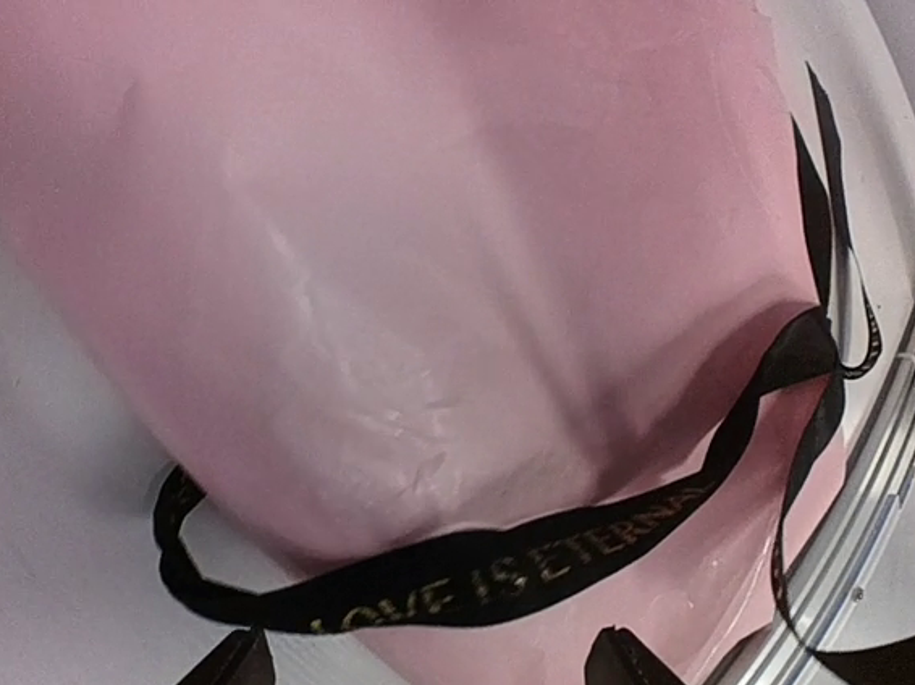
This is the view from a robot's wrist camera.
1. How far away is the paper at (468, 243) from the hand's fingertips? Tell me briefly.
From the fingertips, the distance to the paper at (468, 243) comes to 88 mm.
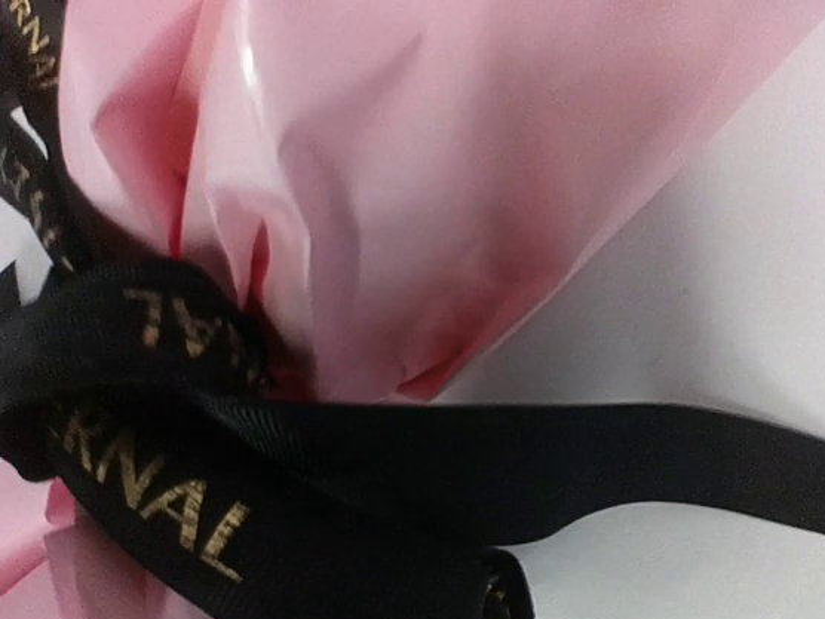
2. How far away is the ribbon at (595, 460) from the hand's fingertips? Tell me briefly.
From the fingertips, the distance to the ribbon at (595, 460) comes to 44 mm.
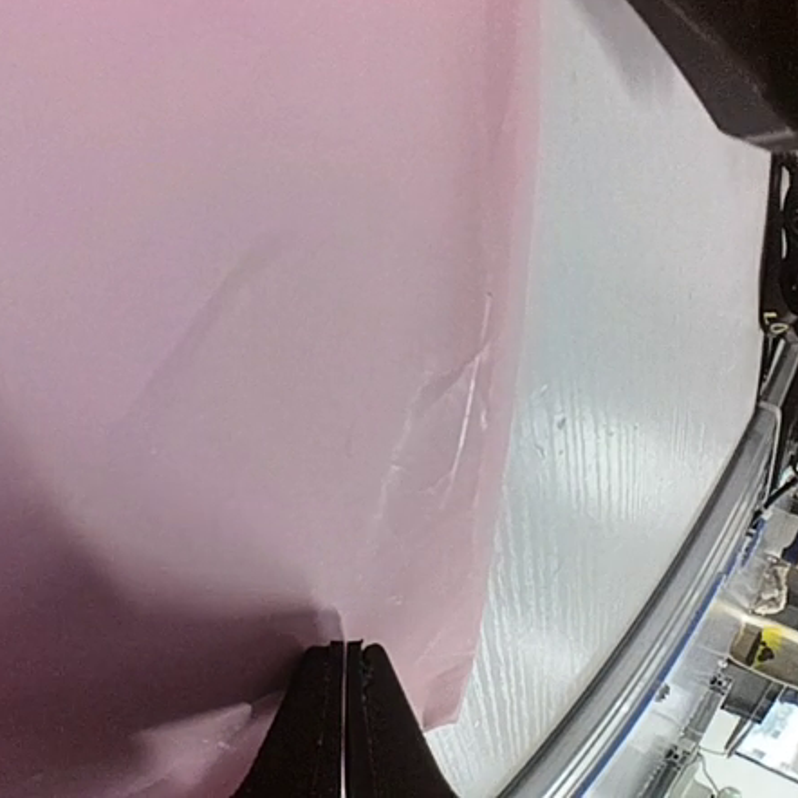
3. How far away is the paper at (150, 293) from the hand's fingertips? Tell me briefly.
From the fingertips, the distance to the paper at (150, 293) comes to 69 mm.
